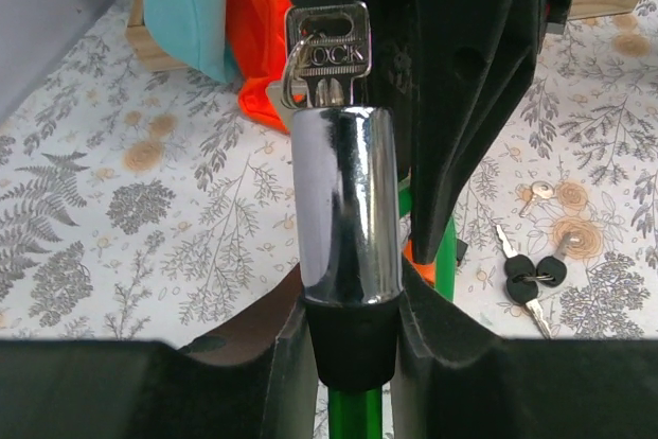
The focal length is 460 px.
Report fingertip-to-silver key seen at (334,59) range.
0.073 meters
